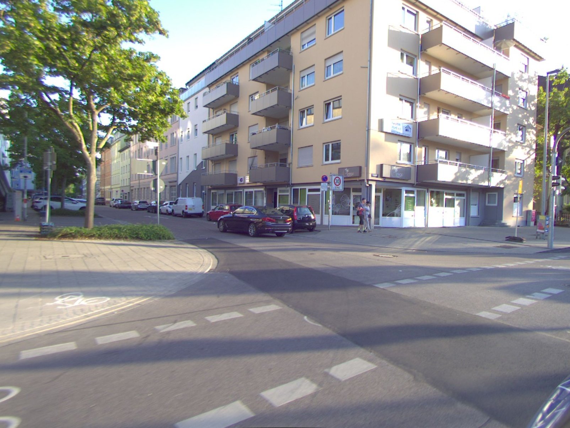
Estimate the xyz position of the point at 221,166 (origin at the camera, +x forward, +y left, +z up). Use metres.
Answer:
(37.34, 6.77, 4.84)

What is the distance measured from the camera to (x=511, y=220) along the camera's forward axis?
28104mm

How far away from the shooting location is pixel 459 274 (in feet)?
26.4

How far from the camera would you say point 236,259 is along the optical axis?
1020cm

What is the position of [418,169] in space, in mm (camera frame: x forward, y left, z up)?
(23105, -8724, 2787)

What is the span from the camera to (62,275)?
24.0ft

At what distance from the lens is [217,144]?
3488 cm

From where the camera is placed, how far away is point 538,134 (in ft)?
100

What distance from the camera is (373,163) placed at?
818 inches

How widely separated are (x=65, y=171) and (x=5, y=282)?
26.6 m

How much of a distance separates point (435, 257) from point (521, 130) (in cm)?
2441

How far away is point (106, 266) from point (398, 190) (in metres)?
20.5

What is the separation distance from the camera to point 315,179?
24624 millimetres

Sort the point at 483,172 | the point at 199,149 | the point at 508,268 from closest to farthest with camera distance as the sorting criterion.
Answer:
the point at 508,268
the point at 483,172
the point at 199,149

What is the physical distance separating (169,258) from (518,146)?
29.5m

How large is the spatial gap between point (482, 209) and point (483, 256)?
19185 mm

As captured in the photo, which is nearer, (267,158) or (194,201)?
(267,158)

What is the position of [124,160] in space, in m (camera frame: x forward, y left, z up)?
(78.80, 35.85, 11.53)

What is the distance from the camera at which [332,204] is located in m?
23.7

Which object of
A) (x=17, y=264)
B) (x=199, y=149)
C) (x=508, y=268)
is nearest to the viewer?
(x=17, y=264)

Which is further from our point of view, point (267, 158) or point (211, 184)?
point (211, 184)

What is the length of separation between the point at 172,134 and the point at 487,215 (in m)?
41.1

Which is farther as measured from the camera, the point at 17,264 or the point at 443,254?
the point at 443,254
